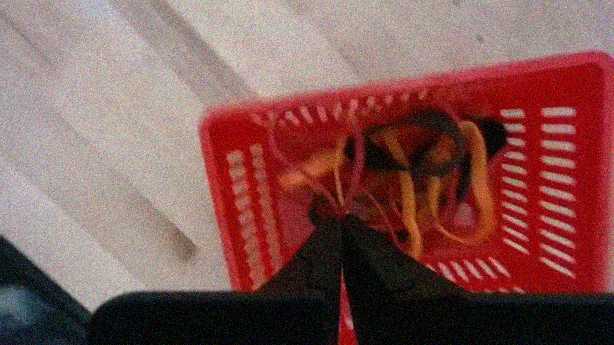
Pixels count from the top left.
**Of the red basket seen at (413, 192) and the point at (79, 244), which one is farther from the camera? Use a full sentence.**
Of the point at (79, 244) and the red basket seen at (413, 192), the one with the larger depth is the point at (79, 244).

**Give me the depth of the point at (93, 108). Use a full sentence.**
The distance from the camera to the point at (93, 108) comes out to 17.6 cm.

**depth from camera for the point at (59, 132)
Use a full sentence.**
The point at (59, 132) sits 17.9 cm from the camera.

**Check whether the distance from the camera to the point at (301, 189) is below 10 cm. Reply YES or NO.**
NO

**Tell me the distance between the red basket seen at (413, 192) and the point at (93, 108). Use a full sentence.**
The red basket seen at (413, 192) and the point at (93, 108) sit about 18.4 cm from each other.

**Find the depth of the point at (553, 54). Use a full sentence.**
The point at (553, 54) lies at roughly 16.5 cm from the camera.

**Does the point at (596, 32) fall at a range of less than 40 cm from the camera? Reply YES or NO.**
YES

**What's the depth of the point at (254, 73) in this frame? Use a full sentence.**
Measured from the camera, the point at (254, 73) is 17.1 cm away.

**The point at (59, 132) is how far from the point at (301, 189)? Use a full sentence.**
The segment joining the point at (301, 189) and the point at (59, 132) has a length of 14.7 cm.

